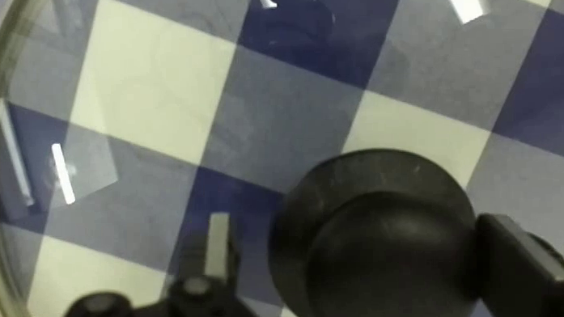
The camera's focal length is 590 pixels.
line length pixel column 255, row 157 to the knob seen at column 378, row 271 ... 59 millimetres
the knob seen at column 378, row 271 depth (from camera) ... 158 millimetres
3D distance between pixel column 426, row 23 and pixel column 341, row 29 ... 26 millimetres
